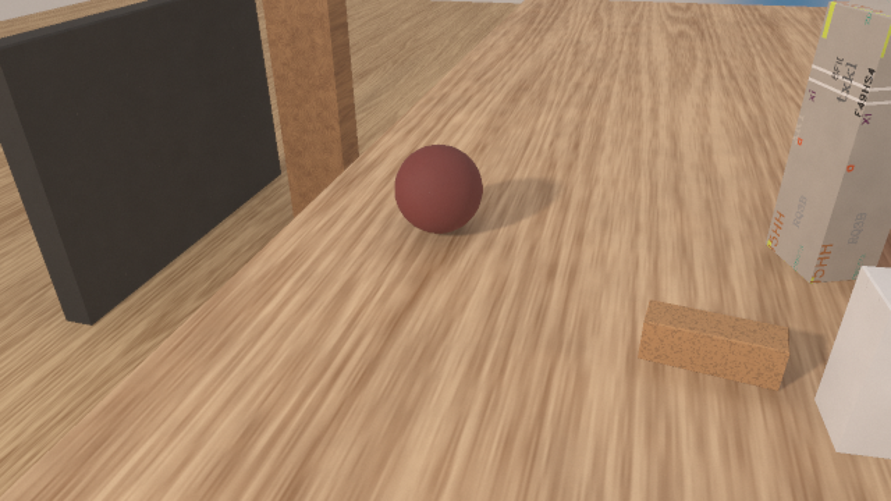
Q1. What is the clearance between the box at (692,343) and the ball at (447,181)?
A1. 15.2 cm

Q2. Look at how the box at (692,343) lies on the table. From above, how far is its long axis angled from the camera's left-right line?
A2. 23 degrees

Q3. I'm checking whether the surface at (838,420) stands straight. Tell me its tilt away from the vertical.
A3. 0 degrees

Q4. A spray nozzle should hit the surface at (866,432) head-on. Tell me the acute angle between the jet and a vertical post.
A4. 90 degrees

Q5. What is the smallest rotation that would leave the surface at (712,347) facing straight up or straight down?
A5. 90 degrees

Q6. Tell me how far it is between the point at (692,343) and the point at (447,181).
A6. 19.7 cm

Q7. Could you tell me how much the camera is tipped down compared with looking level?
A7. 30 degrees

